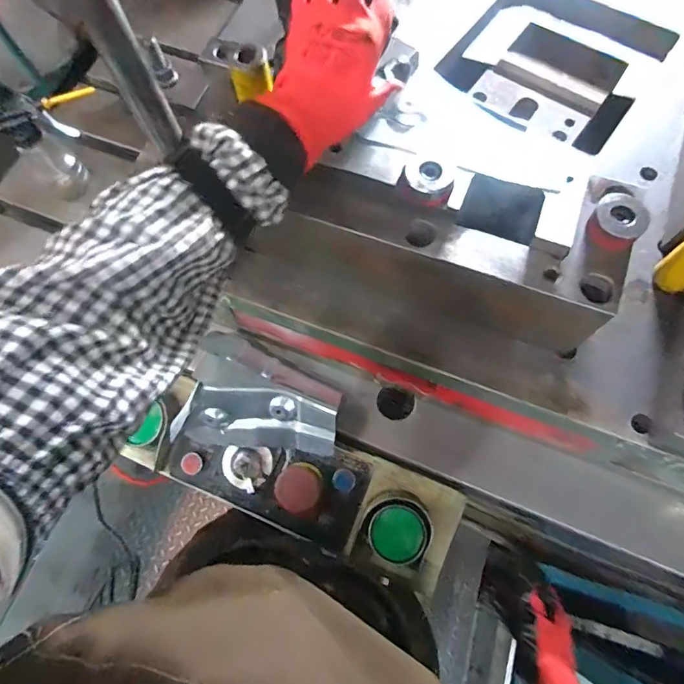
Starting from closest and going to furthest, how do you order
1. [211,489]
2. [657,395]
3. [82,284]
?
[82,284] < [657,395] < [211,489]

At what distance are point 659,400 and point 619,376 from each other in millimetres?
41

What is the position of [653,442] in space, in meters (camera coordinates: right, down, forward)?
(0.304, 0.098, 0.445)

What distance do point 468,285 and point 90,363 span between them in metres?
0.36

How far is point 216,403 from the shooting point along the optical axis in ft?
1.87

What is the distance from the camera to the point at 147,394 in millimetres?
265

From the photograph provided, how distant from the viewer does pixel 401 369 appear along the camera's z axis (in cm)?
56.9

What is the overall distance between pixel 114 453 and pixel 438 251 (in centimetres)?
30.6

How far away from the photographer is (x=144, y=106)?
0.42m

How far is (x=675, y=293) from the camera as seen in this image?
19.22 inches

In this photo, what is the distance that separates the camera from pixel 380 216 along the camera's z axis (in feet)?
1.46

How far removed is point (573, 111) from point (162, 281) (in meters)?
0.65

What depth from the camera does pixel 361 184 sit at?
42.6cm

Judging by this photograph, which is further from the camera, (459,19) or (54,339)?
(459,19)

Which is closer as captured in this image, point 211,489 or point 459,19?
point 211,489

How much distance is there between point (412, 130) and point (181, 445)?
0.49 metres

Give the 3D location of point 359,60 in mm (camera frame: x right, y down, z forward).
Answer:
(13, -206, 334)

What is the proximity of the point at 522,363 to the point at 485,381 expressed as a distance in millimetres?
44

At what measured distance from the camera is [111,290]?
0.26 m

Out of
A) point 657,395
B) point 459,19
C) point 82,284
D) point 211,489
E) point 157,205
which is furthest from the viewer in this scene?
point 459,19

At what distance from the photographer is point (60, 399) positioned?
22.4 cm

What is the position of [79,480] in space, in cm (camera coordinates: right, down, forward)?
(-13.8, 7.3, 24.0)

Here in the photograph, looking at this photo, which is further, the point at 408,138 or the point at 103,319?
the point at 408,138
